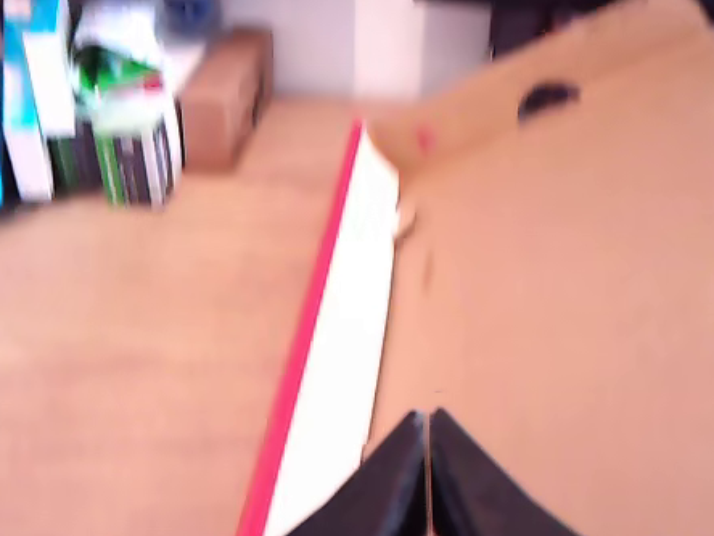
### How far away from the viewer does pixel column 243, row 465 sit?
It's 284 millimetres away.

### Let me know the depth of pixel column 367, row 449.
The camera is 265 millimetres from pixel column 367, row 449.

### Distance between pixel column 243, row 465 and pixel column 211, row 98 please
Close to 248 millimetres.

